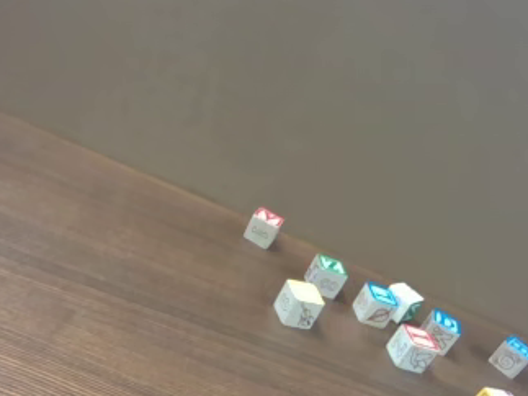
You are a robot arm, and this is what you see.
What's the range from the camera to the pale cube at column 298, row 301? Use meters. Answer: 0.459 meters or so.
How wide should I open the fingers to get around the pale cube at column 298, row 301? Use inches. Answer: Around 1.5 inches, I'd say.
